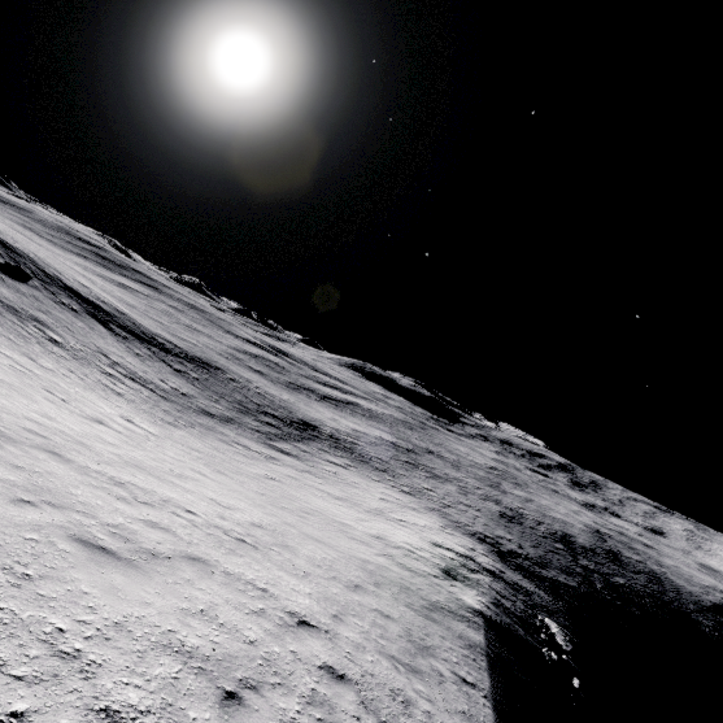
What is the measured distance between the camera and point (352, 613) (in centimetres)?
904

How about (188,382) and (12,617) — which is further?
(188,382)

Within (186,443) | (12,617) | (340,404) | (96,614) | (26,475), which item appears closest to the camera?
(12,617)

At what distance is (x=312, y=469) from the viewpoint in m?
29.6

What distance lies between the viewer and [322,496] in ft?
75.1

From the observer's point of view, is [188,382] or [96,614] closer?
[96,614]

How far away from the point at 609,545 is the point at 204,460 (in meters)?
56.5

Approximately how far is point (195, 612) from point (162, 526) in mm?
2754

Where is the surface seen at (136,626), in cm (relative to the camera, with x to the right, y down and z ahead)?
(-257, 302, 464)

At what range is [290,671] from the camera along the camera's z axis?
221 inches

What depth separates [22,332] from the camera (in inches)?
828

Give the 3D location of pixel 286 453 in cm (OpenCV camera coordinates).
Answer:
(-564, 688, 3055)

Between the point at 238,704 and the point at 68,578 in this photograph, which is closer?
the point at 238,704

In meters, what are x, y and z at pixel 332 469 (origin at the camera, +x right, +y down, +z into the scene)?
(-2.32, 8.50, 32.47)

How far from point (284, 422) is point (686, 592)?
5047 centimetres

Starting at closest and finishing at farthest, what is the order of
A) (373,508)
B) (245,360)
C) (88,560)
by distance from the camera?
(88,560), (373,508), (245,360)

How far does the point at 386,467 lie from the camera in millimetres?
41920

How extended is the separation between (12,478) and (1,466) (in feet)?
1.37

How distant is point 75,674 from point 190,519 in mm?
5730

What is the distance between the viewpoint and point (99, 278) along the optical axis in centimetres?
6720

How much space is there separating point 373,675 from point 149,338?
1621 inches

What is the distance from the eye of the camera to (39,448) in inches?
330

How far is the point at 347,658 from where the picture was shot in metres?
6.98
